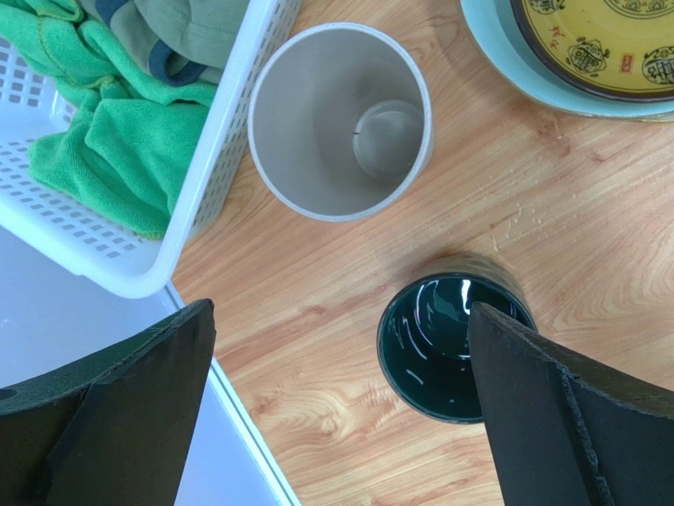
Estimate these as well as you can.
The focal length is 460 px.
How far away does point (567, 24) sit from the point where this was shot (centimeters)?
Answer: 25.4
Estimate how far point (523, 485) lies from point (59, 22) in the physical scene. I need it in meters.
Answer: 0.388
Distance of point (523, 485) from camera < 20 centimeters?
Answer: Yes
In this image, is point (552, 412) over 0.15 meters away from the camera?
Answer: No
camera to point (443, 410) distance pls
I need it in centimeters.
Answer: 26.1
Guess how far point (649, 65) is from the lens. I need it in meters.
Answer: 0.246
